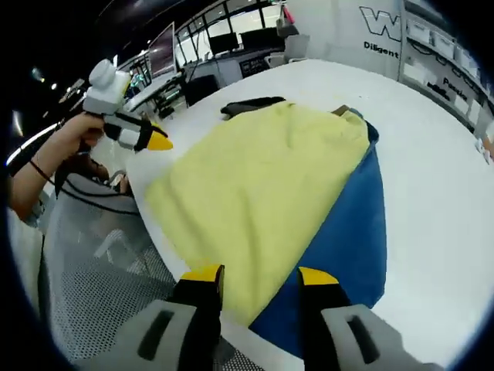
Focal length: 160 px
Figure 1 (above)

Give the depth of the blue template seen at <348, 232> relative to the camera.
The z-distance from the camera to the blue template seen at <348, 232> is 143mm.
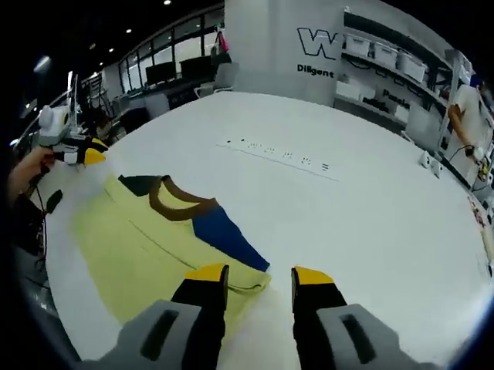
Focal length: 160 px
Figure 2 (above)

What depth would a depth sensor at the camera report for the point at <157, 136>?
In camera coordinates, the point at <157, 136> has a depth of 431mm.
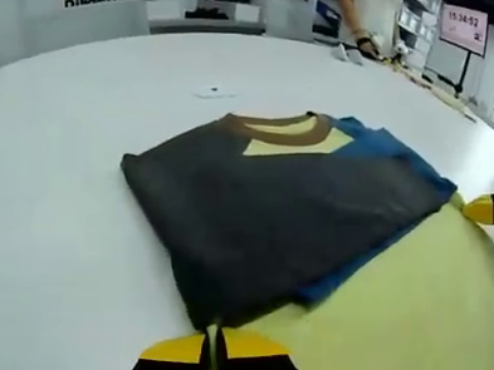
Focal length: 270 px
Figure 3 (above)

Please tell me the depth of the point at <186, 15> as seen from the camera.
The estimated depth of the point at <186, 15> from the camera is 1760mm.
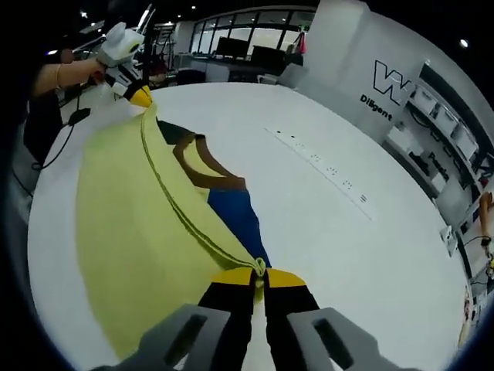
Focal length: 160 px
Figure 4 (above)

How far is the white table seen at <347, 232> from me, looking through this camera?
The white table seen at <347, 232> appears at a camera distance of 202mm.
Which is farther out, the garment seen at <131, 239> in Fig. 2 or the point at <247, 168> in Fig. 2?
Of the garment seen at <131, 239> in Fig. 2 and the point at <247, 168> in Fig. 2, the one sitting further away is the point at <247, 168> in Fig. 2.
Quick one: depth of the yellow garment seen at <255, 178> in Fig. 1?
Seen from the camera, the yellow garment seen at <255, 178> in Fig. 1 lies at a depth of 231mm.
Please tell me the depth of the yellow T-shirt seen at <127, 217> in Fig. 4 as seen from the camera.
The depth of the yellow T-shirt seen at <127, 217> in Fig. 4 is 131mm.
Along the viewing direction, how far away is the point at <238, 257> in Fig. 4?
The point at <238, 257> in Fig. 4 appears at a camera distance of 133mm.
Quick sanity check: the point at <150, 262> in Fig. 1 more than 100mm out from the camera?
Yes
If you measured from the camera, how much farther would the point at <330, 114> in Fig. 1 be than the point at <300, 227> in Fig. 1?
From the viewpoint, the point at <330, 114> in Fig. 1 is farther than the point at <300, 227> in Fig. 1 by approximately 84mm.
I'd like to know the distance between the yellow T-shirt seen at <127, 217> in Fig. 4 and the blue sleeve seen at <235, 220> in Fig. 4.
The straight-line distance between the yellow T-shirt seen at <127, 217> in Fig. 4 and the blue sleeve seen at <235, 220> in Fig. 4 is 121mm.
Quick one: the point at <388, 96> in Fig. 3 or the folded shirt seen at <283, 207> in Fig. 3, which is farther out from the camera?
Comparing the folded shirt seen at <283, 207> in Fig. 3 with the point at <388, 96> in Fig. 3, the object at greater depth is the point at <388, 96> in Fig. 3.
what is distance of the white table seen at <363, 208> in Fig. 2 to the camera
The depth of the white table seen at <363, 208> in Fig. 2 is 240mm.
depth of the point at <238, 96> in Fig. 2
The point at <238, 96> in Fig. 2 lies at roughly 752mm from the camera.
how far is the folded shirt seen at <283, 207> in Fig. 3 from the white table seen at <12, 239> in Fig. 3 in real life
The folded shirt seen at <283, 207> in Fig. 3 lies at a distance from the white table seen at <12, 239> in Fig. 3 of about 193mm.
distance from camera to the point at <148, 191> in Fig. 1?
The point at <148, 191> in Fig. 1 is at a depth of 273mm.
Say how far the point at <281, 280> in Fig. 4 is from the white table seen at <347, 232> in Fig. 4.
Measured point to point, the point at <281, 280> in Fig. 4 and the white table seen at <347, 232> in Fig. 4 are 161mm apart.
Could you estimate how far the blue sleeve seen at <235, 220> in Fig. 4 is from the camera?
The range from the camera to the blue sleeve seen at <235, 220> in Fig. 4 is 169mm.
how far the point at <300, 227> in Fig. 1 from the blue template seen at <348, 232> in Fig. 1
The 3D distance between the point at <300, 227> in Fig. 1 and the blue template seen at <348, 232> in Fig. 1 comes to 55mm.
